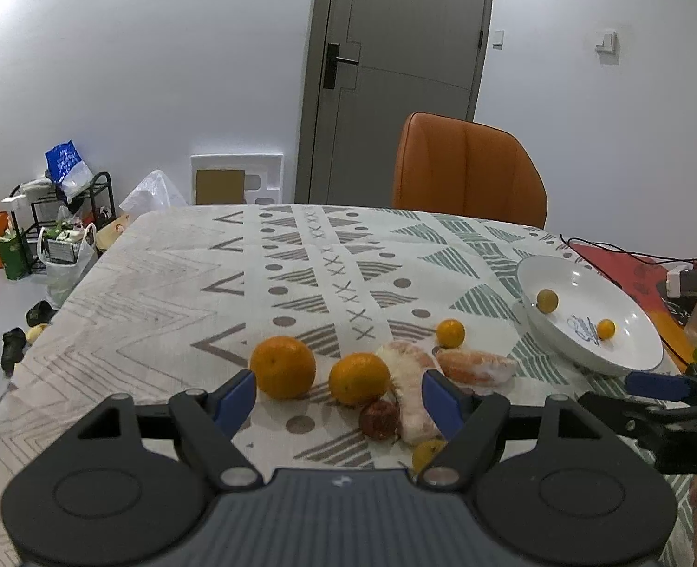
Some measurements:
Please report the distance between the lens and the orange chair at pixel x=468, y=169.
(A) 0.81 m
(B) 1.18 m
A
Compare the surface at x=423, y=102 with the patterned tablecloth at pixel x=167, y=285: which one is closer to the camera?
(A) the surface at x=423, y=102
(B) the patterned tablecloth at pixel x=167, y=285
B
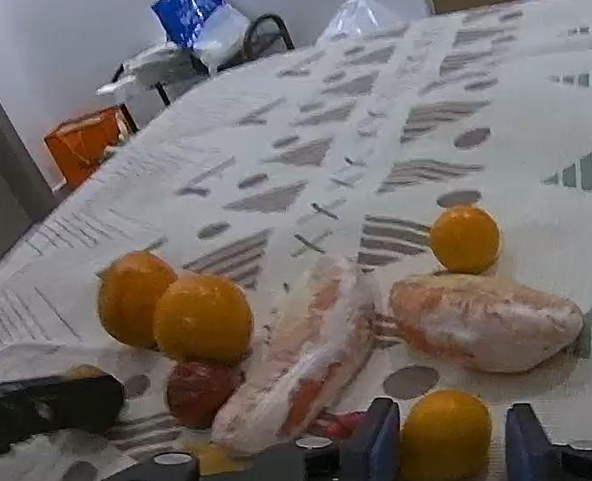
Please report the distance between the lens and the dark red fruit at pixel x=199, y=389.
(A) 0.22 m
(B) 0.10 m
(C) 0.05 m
A
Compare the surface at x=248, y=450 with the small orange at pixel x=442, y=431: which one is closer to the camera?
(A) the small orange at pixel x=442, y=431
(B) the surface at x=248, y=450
A
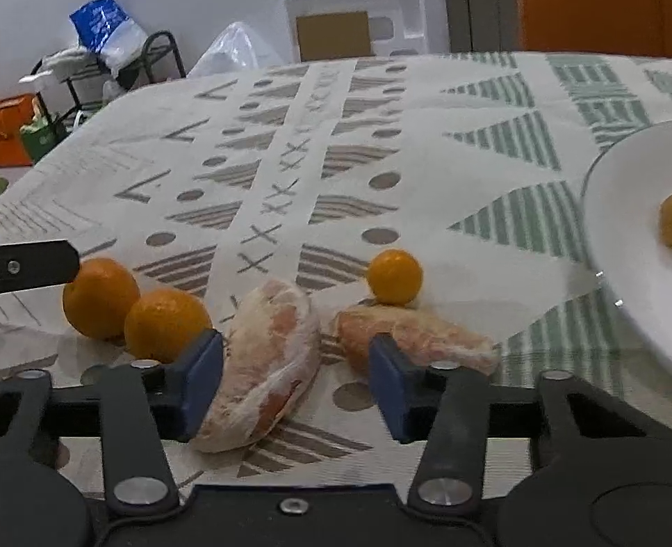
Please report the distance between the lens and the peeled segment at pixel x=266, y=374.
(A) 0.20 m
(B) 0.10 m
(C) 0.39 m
A
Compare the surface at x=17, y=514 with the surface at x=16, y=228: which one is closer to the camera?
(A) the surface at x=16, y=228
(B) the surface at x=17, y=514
B
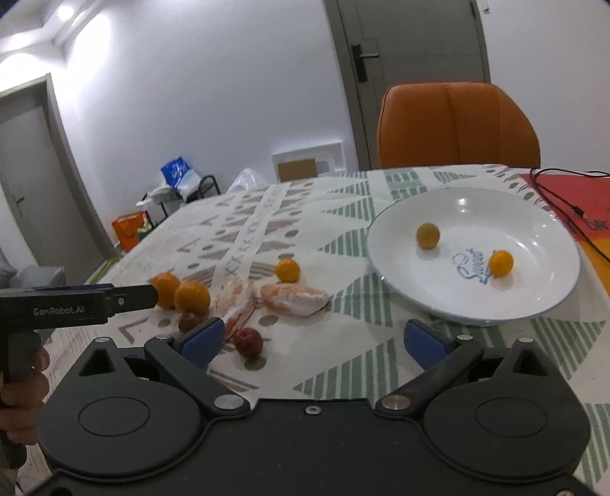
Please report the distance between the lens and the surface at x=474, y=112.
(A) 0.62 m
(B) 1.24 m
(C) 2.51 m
A
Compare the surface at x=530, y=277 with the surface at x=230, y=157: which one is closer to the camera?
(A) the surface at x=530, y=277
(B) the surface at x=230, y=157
A
